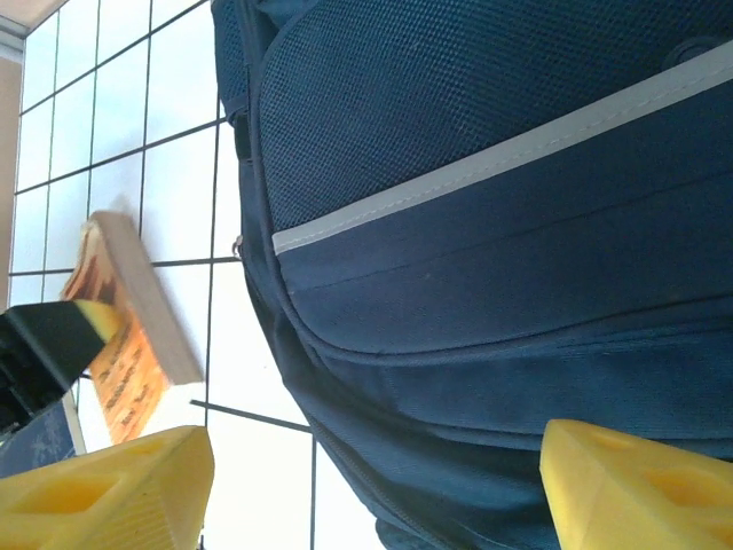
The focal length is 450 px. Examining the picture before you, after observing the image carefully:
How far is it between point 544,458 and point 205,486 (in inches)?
2.73

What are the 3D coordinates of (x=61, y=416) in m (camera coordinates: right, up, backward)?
(-0.287, -0.129, -0.422)

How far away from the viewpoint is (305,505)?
0.831 ft

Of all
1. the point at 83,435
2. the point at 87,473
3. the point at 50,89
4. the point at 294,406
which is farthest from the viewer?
the point at 50,89

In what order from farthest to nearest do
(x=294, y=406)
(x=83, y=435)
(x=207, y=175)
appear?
(x=83, y=435)
(x=207, y=175)
(x=294, y=406)

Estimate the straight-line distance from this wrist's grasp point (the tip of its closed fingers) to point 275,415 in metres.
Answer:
0.19

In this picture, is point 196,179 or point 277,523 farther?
point 196,179

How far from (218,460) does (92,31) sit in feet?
1.45

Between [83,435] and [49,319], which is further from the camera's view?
[83,435]

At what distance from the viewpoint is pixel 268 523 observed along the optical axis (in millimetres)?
269

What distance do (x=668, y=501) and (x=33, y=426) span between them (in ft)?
1.82

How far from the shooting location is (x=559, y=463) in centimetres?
8.5

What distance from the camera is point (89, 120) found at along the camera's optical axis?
446mm

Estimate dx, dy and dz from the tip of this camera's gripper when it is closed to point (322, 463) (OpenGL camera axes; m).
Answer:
(-0.026, -0.066, -0.155)

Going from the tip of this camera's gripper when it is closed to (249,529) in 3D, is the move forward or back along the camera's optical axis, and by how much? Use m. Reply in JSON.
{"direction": "forward", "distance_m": 0.185}

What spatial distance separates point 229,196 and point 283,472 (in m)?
0.18

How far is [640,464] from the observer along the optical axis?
70mm

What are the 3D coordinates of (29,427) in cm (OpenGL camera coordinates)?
(-34.6, -15.2, -45.9)

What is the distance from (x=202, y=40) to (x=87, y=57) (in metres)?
0.20

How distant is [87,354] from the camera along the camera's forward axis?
294mm

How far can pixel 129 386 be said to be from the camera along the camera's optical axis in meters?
0.33

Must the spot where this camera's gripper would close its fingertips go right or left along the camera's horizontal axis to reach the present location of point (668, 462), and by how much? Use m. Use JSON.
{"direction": "right", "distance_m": 0.045}

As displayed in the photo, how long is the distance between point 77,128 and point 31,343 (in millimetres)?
292

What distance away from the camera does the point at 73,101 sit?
1.551 feet

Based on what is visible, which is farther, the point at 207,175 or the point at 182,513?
the point at 207,175

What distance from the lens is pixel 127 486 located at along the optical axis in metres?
0.07

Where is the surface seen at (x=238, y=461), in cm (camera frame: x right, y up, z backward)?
(-8.1, -11.6, -28.8)
